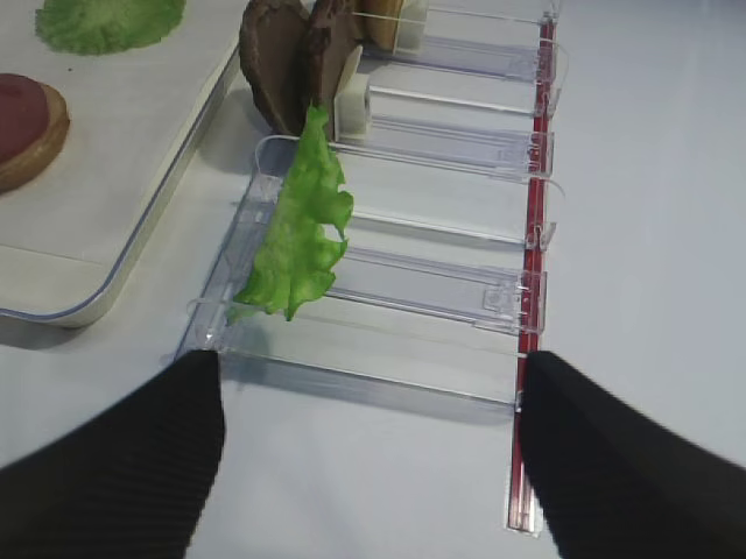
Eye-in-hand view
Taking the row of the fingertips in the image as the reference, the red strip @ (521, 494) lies below it.
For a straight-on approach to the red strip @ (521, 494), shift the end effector 6.9 centimeters to the right and 13.0 centimeters down.
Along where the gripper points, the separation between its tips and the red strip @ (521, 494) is 10.3 centimeters.
